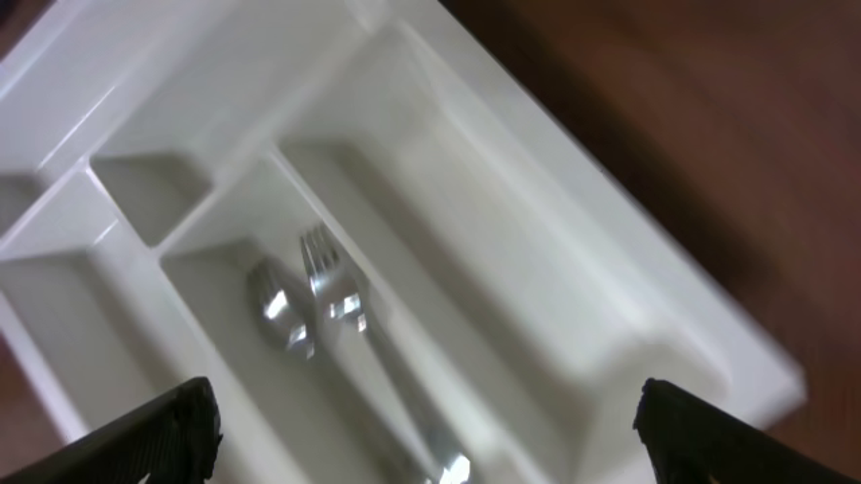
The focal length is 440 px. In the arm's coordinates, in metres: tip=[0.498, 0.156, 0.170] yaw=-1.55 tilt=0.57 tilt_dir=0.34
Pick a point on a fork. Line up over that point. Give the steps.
Fork: pixel (337, 276)
Spot straight below the gripper: (483, 329)
Offset right in the picture ≈ -0.094 m
Offset up in the picture ≈ 0.031 m
Picture right, in the arm's axes = (cos(yaw), sin(yaw)) = (cos(-1.55), sin(-1.55)) = (0.021, -1.000)
Picture up, in the arm's axes = (-sin(yaw), cos(yaw)) = (1.000, 0.021)
Move = offset right × picture right + offset up × picture up = -0.094 × (0.021, -1.000) + 0.031 × (1.000, 0.021) = (0.029, 0.095) m
Goal = tip + move = (0.498, 0.156) + (0.029, 0.095) = (0.527, 0.251) m
Length of the move = √(0.029² + 0.095²) = 0.099 m
Lined up before the move (within 0.02 m)? 0.099 ≥ 0.02, so no
